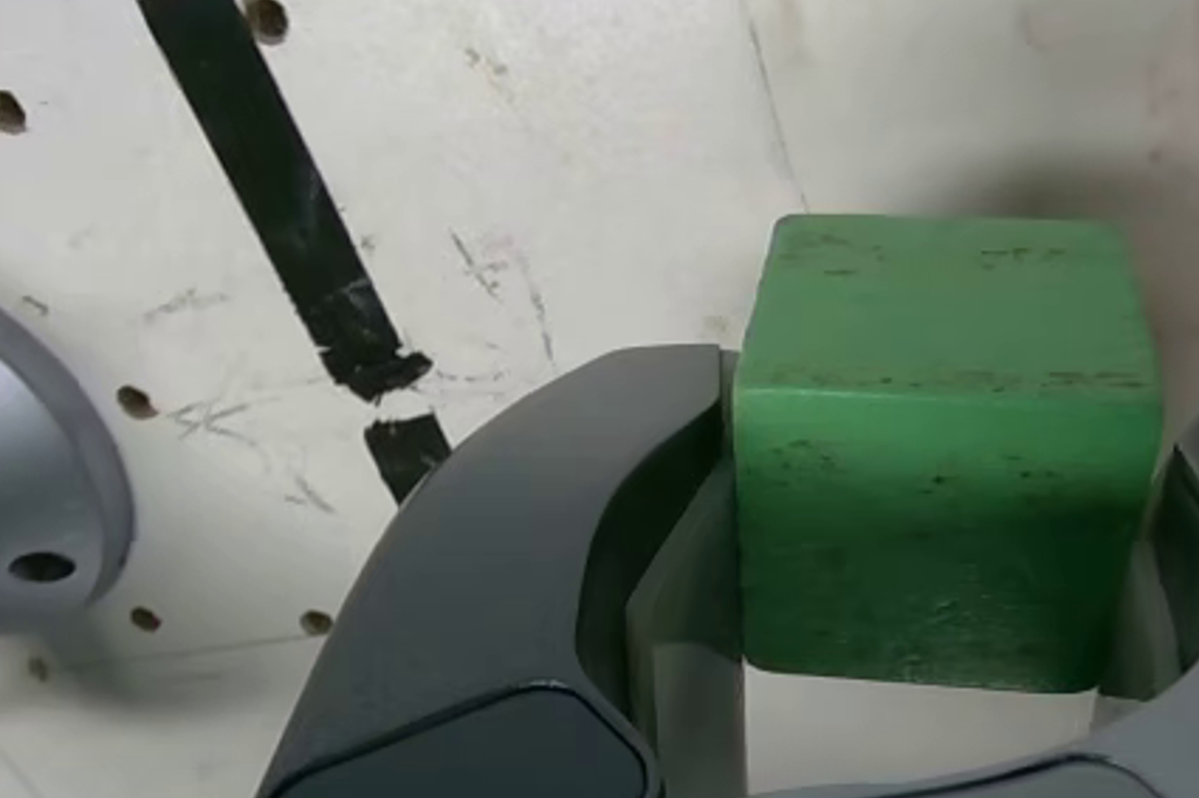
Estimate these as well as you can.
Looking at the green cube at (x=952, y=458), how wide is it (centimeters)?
about 3.8 cm
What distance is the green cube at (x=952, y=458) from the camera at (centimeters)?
about 9.8 cm
